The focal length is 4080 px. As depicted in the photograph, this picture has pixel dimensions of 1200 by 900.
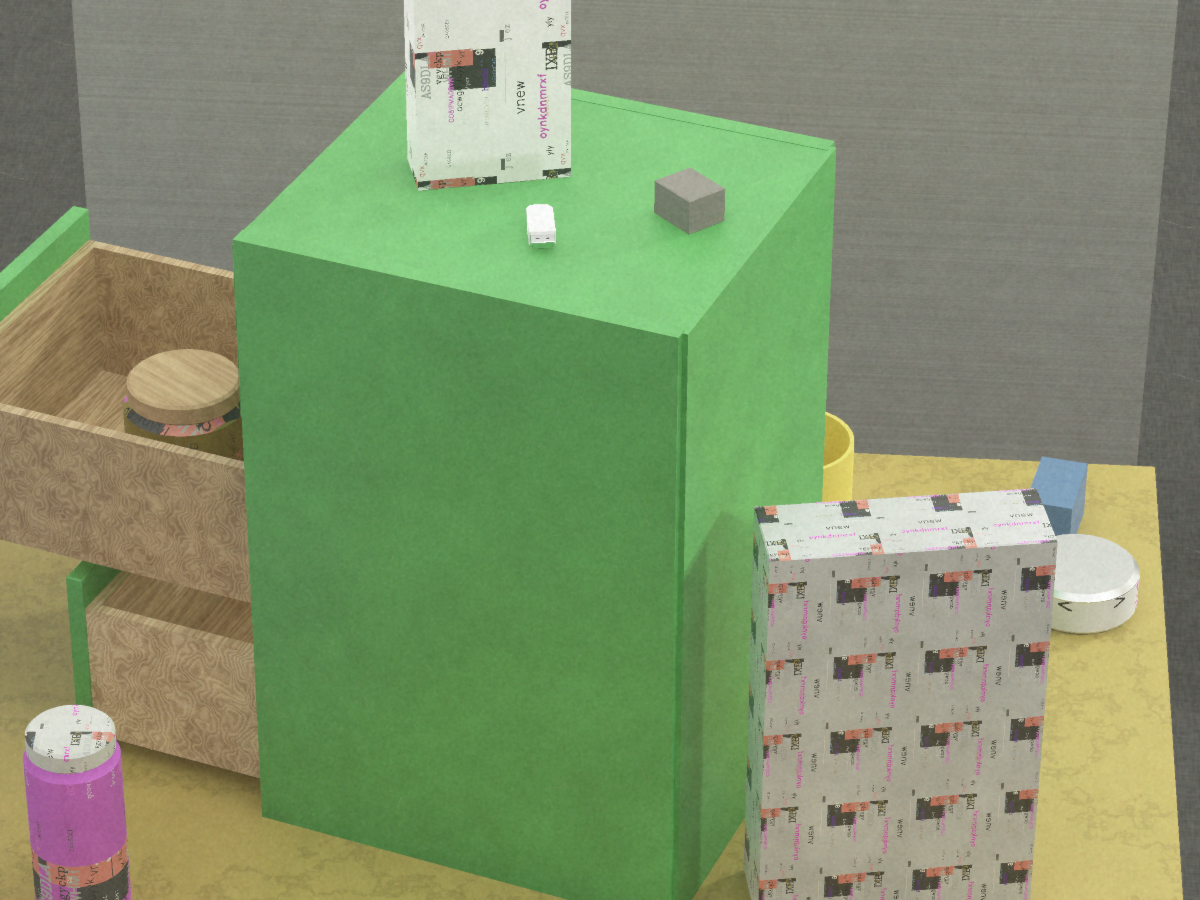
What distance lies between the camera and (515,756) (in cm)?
260.6

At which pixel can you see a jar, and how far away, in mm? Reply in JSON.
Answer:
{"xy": [76, 806], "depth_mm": 2546}

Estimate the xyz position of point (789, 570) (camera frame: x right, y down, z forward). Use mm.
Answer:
(115, 73, 2479)

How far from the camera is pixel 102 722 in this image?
255.8 cm

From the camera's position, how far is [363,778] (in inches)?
105.07

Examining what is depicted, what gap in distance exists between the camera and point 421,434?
250.3 cm

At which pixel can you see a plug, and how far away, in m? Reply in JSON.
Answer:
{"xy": [540, 226], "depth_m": 2.482}

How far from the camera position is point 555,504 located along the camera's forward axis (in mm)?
2489

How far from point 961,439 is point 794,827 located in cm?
91.5

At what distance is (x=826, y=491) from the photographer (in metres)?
2.89

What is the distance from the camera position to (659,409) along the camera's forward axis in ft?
7.94

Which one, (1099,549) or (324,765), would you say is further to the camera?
(1099,549)

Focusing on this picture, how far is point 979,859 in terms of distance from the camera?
2619mm

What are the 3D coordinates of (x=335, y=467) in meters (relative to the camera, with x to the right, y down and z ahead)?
(-0.165, 0.011, 2.544)

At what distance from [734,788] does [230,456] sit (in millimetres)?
397

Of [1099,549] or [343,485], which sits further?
[1099,549]

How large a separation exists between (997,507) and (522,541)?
0.29m

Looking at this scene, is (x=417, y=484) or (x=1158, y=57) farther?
(x=1158, y=57)

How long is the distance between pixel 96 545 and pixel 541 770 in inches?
13.29
